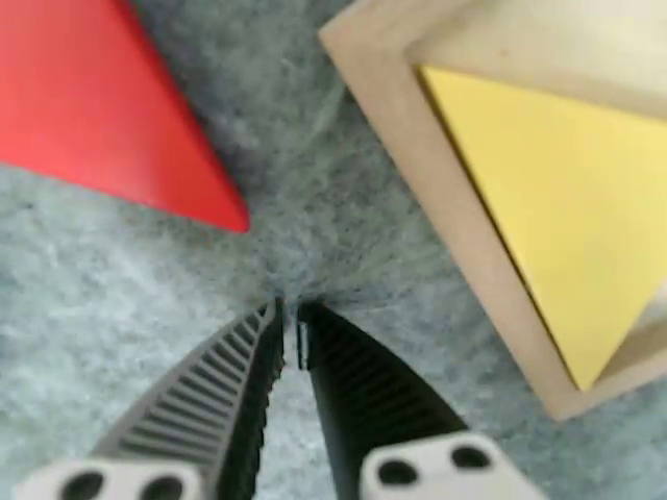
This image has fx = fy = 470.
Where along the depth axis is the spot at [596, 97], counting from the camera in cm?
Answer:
9.3 cm
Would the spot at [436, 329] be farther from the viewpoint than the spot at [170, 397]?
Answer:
yes
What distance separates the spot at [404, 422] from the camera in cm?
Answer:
8.4 cm
